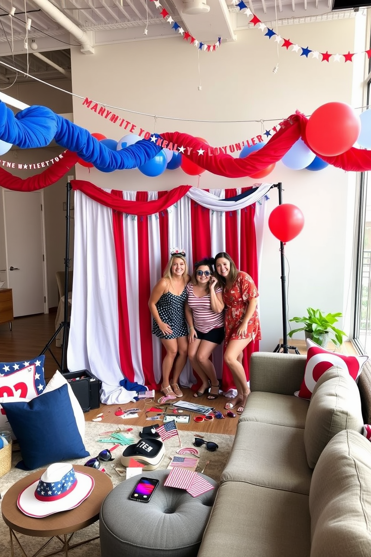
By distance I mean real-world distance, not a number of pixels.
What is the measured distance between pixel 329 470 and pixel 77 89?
4.45m

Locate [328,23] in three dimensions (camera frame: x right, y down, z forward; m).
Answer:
(1.31, -2.33, 3.92)

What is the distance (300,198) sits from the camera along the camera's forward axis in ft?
13.6

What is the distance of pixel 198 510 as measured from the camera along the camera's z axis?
1884 millimetres

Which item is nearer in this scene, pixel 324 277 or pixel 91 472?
pixel 91 472

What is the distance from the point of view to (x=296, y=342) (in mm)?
4148

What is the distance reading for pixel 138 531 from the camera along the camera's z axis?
5.71 feet

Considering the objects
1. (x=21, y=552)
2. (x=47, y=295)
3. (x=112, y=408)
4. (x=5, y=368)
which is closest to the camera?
(x=21, y=552)

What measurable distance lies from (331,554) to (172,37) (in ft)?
14.7

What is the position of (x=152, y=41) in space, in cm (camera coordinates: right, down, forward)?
(-34, -242, 436)

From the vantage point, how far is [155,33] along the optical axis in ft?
14.2

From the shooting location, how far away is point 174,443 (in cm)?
323

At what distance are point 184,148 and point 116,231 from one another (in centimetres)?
133

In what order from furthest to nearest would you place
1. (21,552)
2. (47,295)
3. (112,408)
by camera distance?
(47,295), (112,408), (21,552)

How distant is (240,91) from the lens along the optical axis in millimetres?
4195

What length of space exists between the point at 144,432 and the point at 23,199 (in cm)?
590

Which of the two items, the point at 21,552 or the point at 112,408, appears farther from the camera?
the point at 112,408

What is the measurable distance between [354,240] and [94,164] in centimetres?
261

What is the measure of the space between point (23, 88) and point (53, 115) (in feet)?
18.0

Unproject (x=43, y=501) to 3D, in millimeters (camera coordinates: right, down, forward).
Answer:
(-648, 1018, 1949)

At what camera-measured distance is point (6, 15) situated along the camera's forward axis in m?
4.32

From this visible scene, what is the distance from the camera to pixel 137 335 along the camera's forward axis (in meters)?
4.46

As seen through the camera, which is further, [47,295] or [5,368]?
[47,295]
